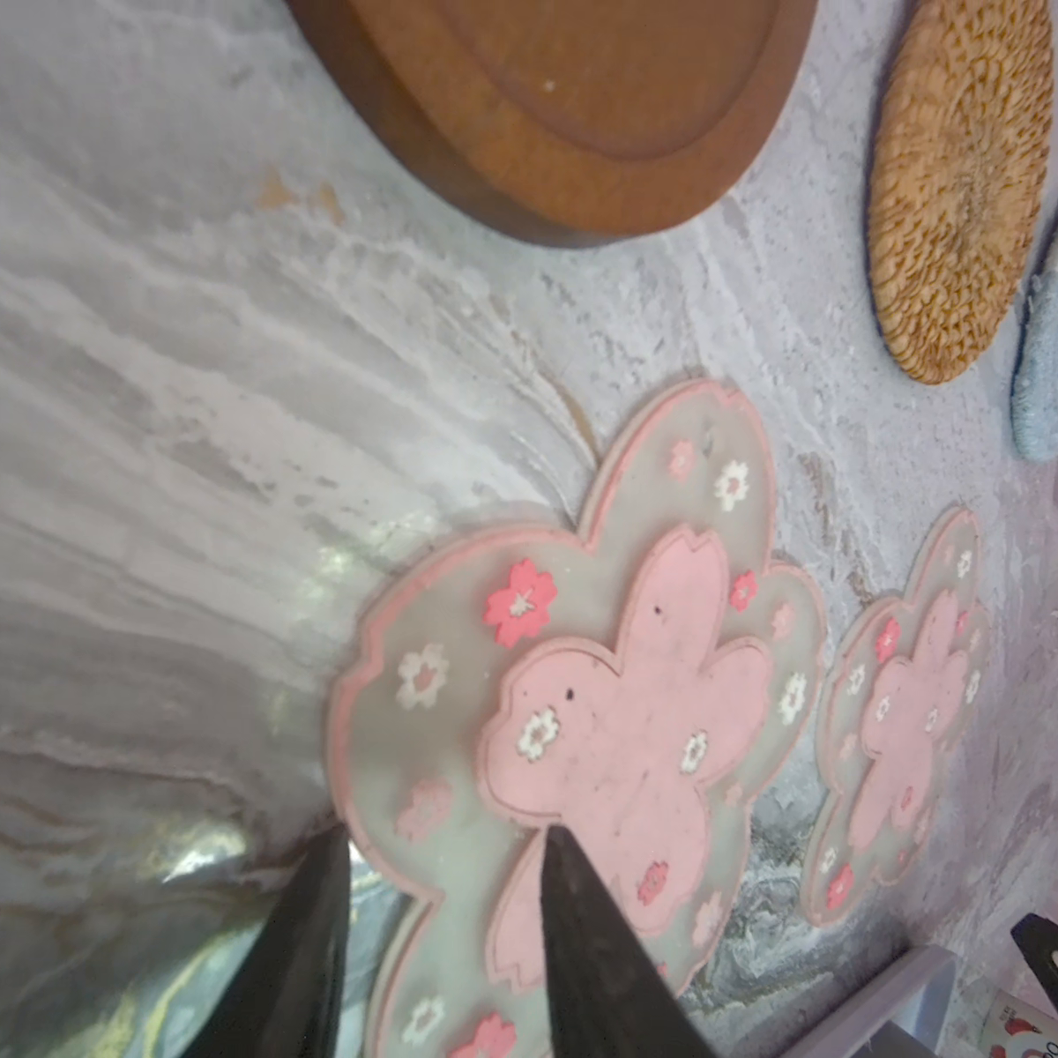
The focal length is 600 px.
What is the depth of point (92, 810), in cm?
7.5
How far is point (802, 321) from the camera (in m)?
0.14
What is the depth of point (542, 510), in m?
0.11
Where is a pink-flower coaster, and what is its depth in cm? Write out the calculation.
Location: (913, 655)
Endpoints: (817, 925), (967, 510)
Size in pixels = √((967 - 817)² + (925 - 510)²) = 441 px
Real size ≈ 15.4 cm
Depth = focal length · real size / size in pixels = 600 · 15.4 / 441 = 21.0 cm
